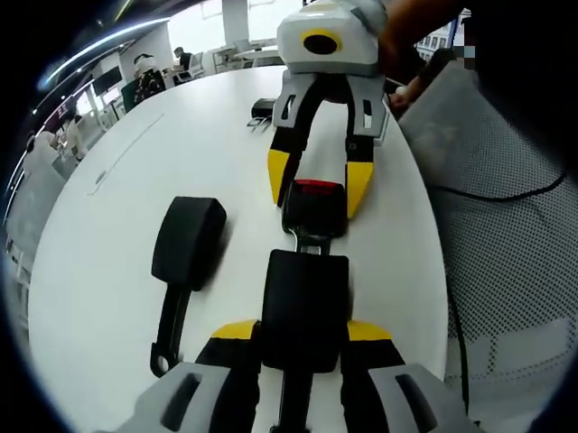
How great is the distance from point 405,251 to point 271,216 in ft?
0.409

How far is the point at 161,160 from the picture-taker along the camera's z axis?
230mm

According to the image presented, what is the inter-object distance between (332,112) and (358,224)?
0.758 ft

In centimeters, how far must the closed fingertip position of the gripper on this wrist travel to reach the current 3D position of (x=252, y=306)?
3.9

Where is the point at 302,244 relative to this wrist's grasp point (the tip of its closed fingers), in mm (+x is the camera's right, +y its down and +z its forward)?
(1, -47, 35)

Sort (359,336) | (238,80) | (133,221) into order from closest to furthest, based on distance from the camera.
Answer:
(359,336) < (133,221) < (238,80)

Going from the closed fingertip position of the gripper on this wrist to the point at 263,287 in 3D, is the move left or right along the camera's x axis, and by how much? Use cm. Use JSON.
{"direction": "left", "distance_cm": 2.9}

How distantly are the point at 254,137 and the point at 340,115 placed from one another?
0.498 ft

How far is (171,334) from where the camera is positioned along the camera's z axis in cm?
11.0

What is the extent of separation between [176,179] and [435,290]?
30.8 centimetres

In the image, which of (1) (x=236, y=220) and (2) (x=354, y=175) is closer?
(2) (x=354, y=175)

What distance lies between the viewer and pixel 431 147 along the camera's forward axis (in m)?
0.201

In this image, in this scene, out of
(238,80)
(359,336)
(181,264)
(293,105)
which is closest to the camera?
(359,336)

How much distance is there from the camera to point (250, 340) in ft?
0.260

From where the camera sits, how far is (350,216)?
15.2 cm

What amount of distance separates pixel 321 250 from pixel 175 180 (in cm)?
19.6

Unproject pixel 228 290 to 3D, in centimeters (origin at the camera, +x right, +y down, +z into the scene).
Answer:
(-5.3, 4.6, 13.6)

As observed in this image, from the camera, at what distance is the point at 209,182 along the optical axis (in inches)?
7.69

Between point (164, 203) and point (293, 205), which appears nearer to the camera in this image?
point (293, 205)

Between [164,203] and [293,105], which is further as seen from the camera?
[164,203]

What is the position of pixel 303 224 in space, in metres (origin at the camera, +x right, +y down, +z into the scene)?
(0.005, -0.005, 0.144)

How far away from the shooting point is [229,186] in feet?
0.626

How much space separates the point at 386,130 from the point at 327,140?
11.5cm

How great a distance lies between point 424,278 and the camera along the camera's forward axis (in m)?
0.137

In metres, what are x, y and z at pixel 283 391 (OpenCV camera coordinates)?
(-0.009, 0.099, 0.088)

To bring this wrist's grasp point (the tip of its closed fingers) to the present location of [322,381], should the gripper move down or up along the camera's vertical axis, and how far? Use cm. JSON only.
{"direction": "down", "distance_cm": 4.6}

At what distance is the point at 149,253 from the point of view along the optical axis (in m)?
0.151
